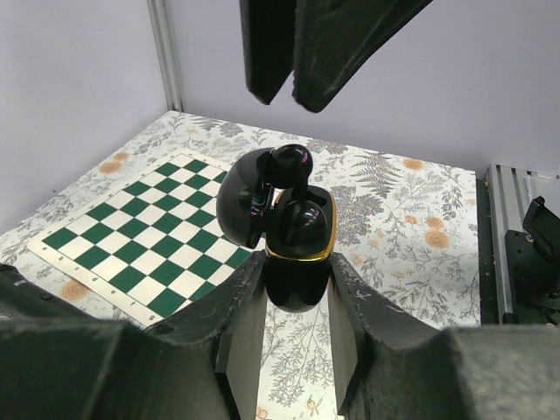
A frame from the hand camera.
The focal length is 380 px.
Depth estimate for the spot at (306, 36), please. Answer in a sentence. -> I'd say 0.119 metres.
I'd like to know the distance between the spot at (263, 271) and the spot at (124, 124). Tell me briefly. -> ~0.773 metres
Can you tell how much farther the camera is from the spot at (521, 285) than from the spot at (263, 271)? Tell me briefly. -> About 0.370 metres further away.
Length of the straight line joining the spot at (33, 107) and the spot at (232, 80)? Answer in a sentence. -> They're about 0.394 metres apart.
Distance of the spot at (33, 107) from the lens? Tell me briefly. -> Depth: 0.608 metres.
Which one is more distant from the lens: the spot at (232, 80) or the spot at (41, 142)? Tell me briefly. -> The spot at (232, 80), by depth.
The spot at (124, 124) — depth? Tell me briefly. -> 0.804 metres.
